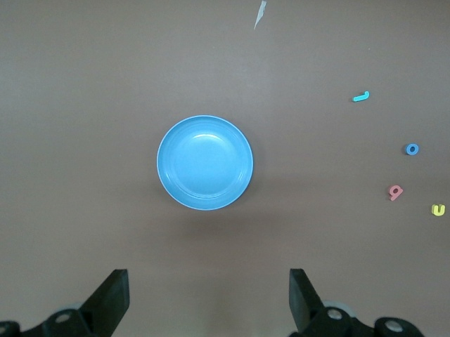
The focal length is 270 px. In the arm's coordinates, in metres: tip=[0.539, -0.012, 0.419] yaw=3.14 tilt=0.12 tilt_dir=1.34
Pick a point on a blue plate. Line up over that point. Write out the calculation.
Blue plate: pixel (205, 158)
Spot straight below the gripper: (227, 160)
Error right in the picture ≈ -0.045 m
Error up in the picture ≈ 0.006 m
Picture right, in the arm's axes = (cos(yaw), sin(yaw)) = (cos(3.14), sin(3.14)) = (-1.000, 0.002)
Picture up, in the arm's axes = (-sin(yaw), cos(yaw)) = (-0.002, -1.000)
Move = error right × picture right + error up × picture up = -0.045 × (-1.000, 0.002) + 0.006 × (-0.002, -1.000) = (0.045, -0.006) m
New position = tip + move = (0.539, -0.012) + (0.045, -0.006) = (0.584, -0.018) m
Length of the move = √(0.045² + (-0.006)²) = 0.045 m
Lined up already (within 0.02 m)? 0.045 ≥ 0.02, so no
